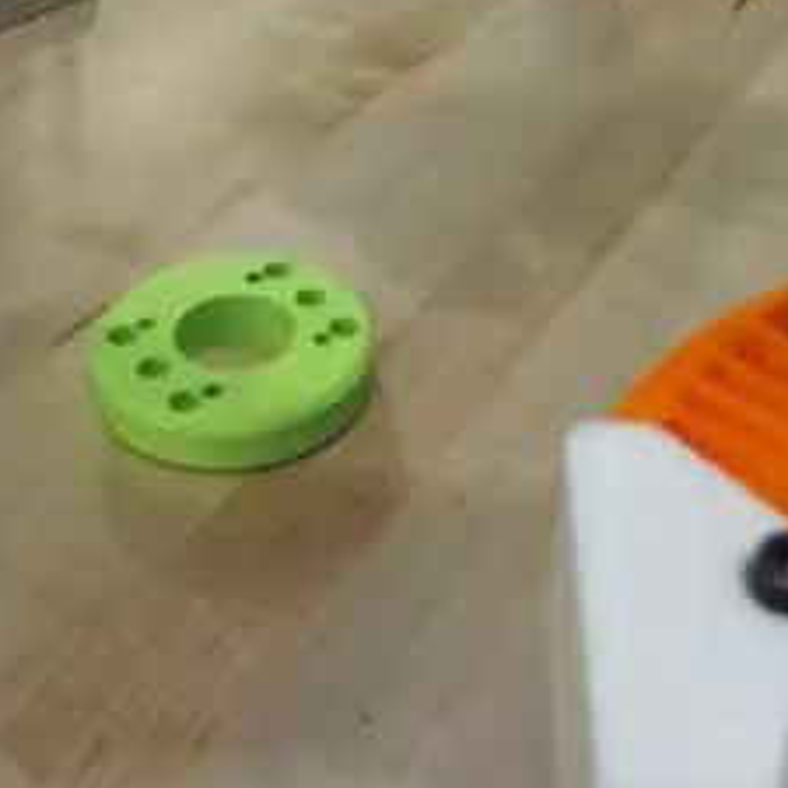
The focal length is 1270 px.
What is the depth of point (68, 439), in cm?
39.2
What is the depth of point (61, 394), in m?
0.41
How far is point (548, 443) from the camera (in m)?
0.41
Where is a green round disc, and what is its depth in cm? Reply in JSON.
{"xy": [229, 358], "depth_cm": 42.2}
